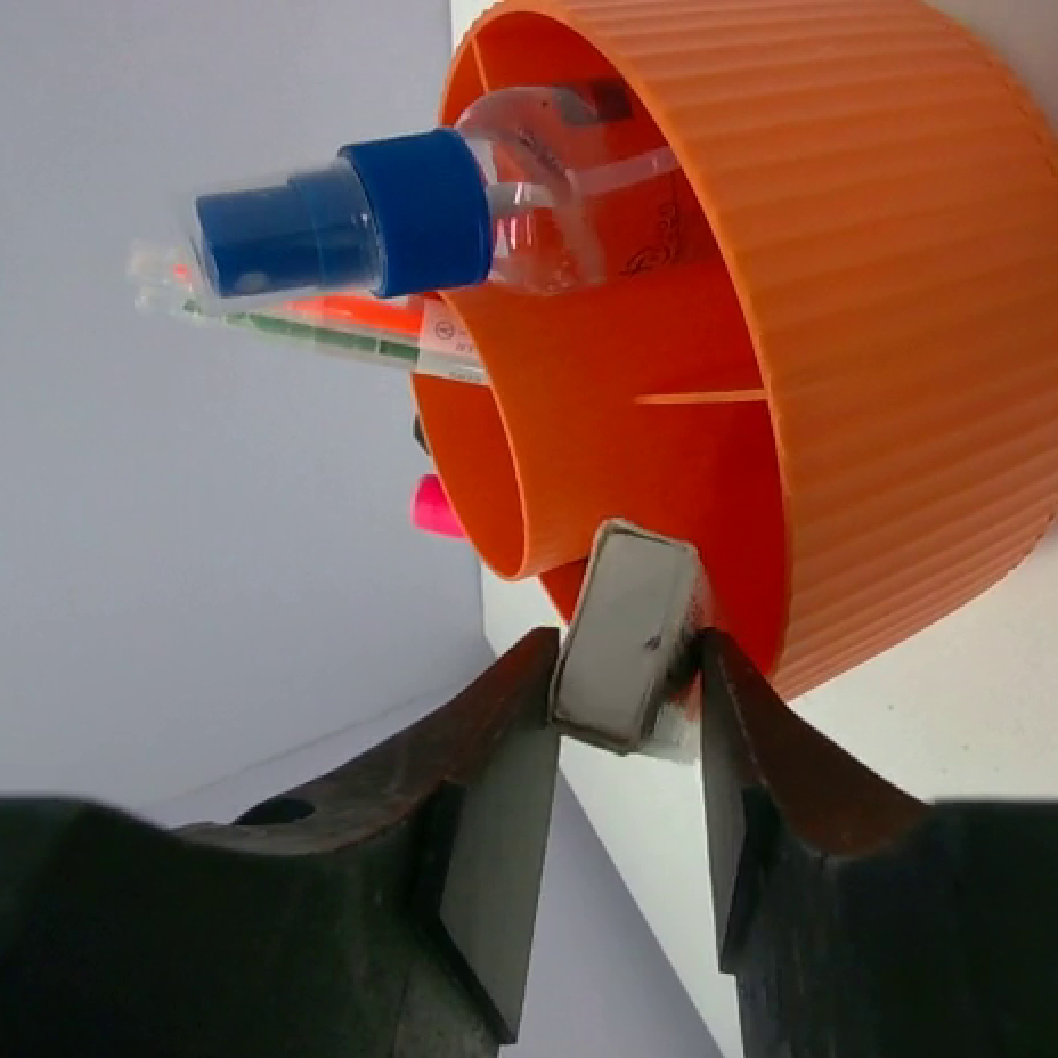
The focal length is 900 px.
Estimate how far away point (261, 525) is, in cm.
54.8
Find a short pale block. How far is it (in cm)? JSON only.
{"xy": [632, 641], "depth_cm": 13.2}
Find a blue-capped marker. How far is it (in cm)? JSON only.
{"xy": [404, 217], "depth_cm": 12.3}
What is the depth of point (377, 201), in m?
0.121
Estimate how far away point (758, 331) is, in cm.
11.7
